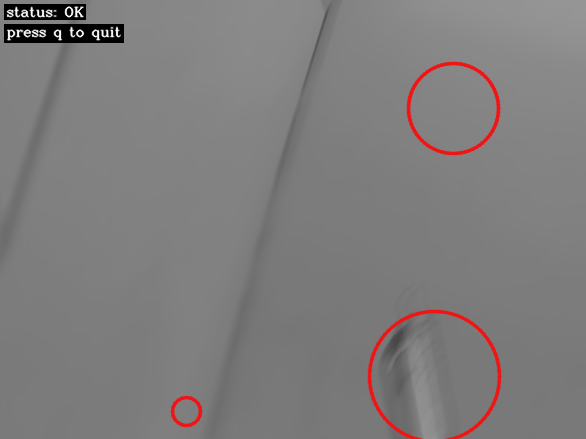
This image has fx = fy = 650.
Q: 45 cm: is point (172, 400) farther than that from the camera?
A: Yes
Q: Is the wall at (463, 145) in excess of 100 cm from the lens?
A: No
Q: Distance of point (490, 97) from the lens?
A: 73 cm
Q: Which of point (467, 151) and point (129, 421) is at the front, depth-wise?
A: Point (129, 421)
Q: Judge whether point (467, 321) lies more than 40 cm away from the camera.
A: Yes
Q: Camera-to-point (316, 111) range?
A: 77 cm
